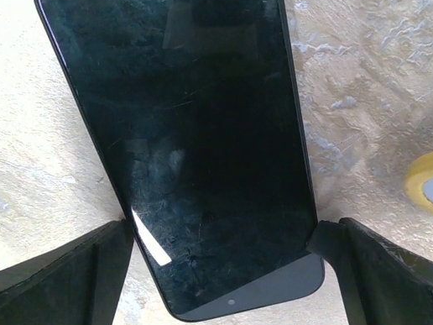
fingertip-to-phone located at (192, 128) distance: 45 millimetres
